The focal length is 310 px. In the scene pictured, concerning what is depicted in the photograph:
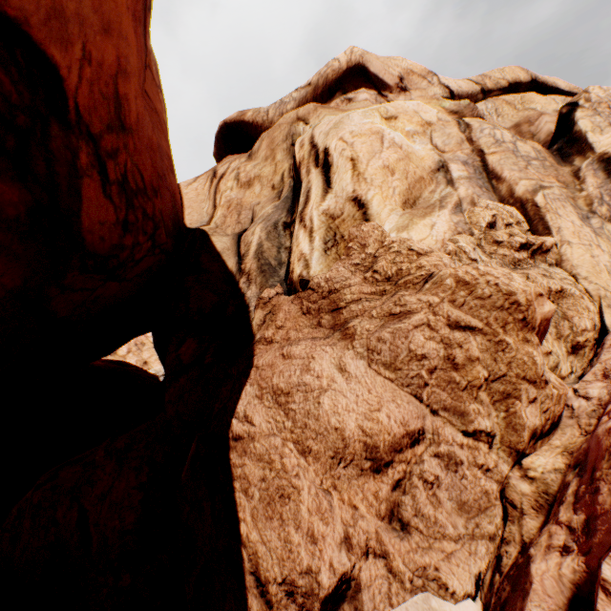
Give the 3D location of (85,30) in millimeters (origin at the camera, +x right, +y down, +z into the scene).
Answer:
(-2607, -3263, 3619)

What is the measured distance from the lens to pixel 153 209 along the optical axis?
18.5ft

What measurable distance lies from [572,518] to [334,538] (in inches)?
74.4

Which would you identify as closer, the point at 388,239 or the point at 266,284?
the point at 388,239

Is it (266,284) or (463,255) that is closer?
(463,255)

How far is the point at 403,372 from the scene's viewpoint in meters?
3.44

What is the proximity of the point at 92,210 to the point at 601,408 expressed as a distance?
672 centimetres

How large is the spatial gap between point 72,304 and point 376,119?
22.2 feet

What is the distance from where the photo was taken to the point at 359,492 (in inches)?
122

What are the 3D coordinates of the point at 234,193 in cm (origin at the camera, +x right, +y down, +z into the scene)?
(-198, -313, 852)

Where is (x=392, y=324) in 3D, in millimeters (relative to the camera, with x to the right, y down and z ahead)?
(1029, 219, 3600)

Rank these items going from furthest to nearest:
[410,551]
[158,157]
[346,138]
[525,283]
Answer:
[158,157]
[346,138]
[525,283]
[410,551]

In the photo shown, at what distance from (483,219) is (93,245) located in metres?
6.26

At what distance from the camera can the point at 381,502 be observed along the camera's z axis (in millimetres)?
3037

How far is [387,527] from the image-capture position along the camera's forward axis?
296 centimetres

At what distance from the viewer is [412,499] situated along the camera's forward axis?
10.2ft

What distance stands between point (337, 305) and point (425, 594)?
3.16 meters

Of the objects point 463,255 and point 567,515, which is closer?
point 567,515

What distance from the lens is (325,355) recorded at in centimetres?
383

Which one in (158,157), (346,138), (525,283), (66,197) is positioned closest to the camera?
(525,283)

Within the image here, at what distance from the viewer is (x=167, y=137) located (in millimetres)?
6891

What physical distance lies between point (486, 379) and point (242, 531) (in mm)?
2957

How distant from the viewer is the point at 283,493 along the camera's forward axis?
3.09 meters
